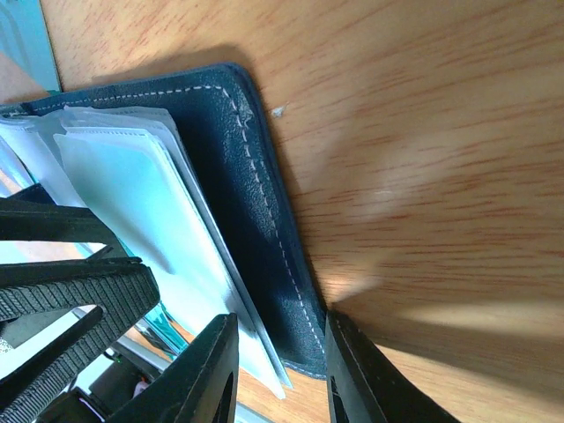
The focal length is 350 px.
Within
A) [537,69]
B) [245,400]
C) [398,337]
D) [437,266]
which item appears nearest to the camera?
[537,69]

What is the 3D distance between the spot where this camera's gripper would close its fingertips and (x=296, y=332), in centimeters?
0.6

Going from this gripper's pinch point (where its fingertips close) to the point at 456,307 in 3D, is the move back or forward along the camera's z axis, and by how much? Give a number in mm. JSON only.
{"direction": "back", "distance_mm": 30}

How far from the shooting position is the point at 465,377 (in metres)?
0.078

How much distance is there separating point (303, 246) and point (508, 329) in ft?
0.142

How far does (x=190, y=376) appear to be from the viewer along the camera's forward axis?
0.201 ft

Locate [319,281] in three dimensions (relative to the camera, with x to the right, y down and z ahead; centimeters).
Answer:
(1.0, 1.9, 8.9)

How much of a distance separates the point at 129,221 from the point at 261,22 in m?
0.073

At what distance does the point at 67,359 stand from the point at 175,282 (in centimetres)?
3.5

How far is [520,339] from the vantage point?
0.202ft

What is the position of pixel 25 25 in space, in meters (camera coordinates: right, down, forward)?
(-0.069, -0.050, 0.094)

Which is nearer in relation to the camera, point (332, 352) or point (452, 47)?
point (452, 47)

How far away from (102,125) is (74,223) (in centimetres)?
5.8

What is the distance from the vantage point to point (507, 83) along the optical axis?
39 mm

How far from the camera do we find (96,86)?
9.3 cm

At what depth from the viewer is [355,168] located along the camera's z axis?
5.9 centimetres

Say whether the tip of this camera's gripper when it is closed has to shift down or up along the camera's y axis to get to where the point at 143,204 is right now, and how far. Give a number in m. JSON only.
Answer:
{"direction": "up", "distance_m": 0.035}

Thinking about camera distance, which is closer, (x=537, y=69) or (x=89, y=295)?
(x=537, y=69)

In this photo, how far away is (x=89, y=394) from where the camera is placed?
1.557 feet

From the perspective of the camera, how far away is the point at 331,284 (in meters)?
0.086

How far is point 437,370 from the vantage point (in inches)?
3.24

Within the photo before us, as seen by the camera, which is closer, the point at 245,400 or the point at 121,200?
the point at 121,200

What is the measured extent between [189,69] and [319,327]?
2.74 inches

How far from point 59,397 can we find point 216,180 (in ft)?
1.746

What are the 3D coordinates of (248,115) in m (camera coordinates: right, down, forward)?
(-0.005, -0.017, 0.062)

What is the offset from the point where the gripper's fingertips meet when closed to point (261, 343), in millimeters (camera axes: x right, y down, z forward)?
(-6, 4, 3)

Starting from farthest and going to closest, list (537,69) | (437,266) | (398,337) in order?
(398,337), (437,266), (537,69)
